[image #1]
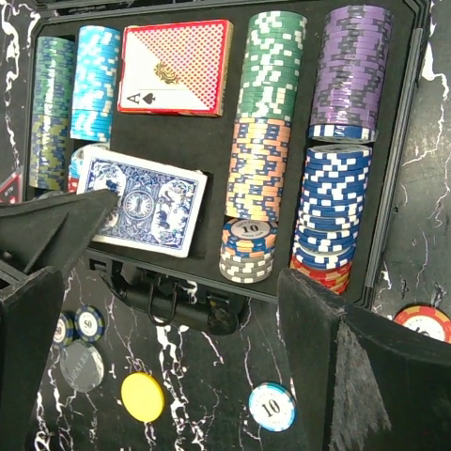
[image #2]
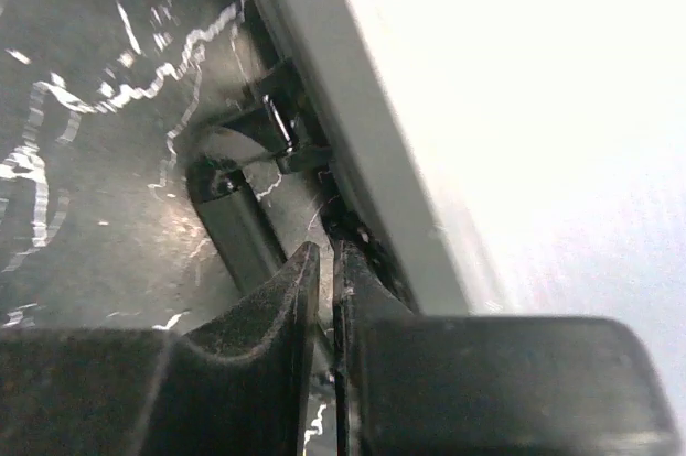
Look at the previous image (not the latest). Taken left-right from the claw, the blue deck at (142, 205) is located one inch to the left.
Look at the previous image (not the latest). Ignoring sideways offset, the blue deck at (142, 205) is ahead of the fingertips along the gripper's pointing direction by five inches.
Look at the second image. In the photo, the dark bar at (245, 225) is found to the left of the gripper.
